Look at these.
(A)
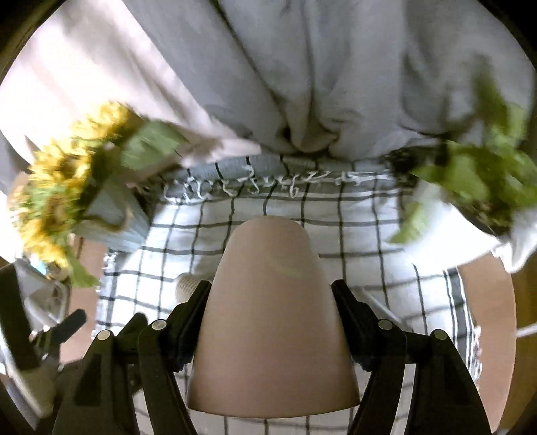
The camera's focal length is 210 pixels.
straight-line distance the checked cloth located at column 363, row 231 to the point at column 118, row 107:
0.416 m
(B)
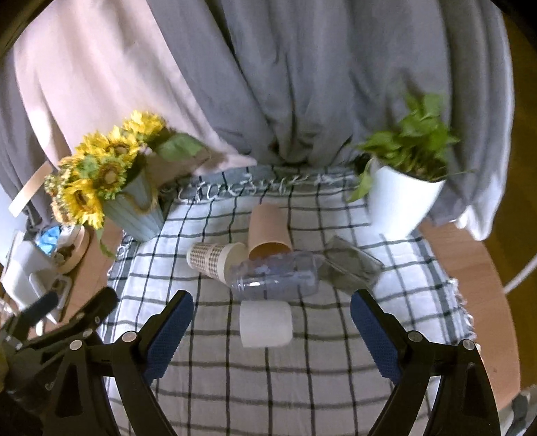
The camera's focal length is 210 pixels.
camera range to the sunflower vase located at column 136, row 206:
0.362 m
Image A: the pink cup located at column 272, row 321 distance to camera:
0.073 m
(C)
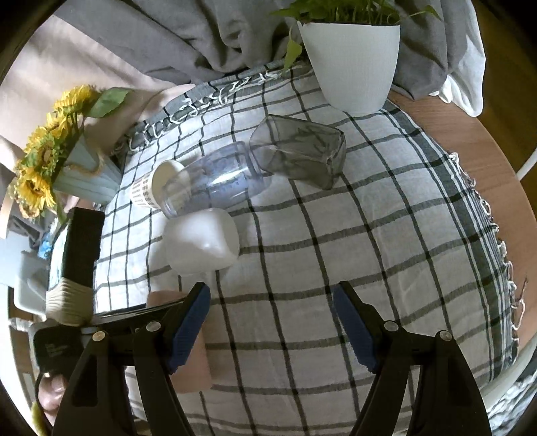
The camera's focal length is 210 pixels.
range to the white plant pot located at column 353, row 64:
0.172 m
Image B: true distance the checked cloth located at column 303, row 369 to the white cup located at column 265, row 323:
0.092 m
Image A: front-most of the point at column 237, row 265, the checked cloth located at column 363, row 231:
the point at column 237, row 265
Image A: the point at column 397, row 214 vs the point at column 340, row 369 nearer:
the point at column 340, row 369
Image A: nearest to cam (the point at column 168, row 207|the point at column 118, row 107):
the point at column 118, row 107
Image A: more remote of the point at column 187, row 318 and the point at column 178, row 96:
the point at column 178, row 96
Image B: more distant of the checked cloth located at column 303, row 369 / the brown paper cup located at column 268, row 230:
the brown paper cup
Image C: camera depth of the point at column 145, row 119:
0.374 m
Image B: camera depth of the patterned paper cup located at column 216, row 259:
0.304 m
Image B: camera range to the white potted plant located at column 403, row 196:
0.276 m
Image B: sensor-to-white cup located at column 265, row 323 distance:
0.232 m
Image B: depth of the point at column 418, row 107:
0.237 m
